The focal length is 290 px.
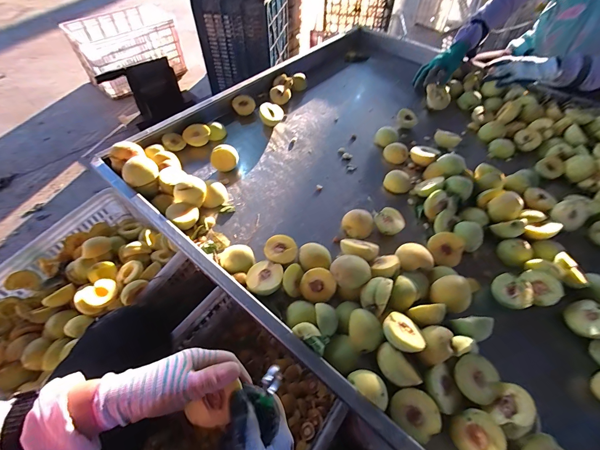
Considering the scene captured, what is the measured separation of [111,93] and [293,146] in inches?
55.40

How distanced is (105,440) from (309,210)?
548 millimetres

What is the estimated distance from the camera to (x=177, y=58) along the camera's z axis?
1703 mm

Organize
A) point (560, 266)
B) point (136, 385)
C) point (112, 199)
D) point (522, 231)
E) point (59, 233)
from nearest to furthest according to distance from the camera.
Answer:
point (136, 385) → point (560, 266) → point (522, 231) → point (59, 233) → point (112, 199)

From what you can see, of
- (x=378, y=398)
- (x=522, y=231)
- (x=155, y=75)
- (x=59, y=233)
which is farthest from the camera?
(x=155, y=75)

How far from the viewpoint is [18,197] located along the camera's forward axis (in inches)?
46.55

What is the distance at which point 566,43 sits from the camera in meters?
0.907

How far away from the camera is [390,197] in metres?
0.671

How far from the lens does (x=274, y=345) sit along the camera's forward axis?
75.0 centimetres

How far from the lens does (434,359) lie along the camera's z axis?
413 millimetres

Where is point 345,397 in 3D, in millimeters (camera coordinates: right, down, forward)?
(61, 230, 381)

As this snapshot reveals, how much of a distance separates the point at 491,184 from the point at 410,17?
7.261 ft

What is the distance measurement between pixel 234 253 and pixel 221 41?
43.48 inches

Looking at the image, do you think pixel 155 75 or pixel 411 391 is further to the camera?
pixel 155 75

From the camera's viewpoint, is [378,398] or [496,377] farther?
[496,377]

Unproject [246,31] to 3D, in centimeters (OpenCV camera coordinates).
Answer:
(-22.1, -79.9, 118.0)

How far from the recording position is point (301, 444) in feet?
1.833

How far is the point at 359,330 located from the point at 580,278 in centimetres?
40.9

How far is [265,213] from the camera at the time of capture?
0.626 m

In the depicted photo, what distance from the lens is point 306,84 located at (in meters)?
0.939

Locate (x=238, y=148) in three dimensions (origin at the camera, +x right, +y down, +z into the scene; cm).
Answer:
(-16.4, -20.4, 76.3)

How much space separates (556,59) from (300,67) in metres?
0.754
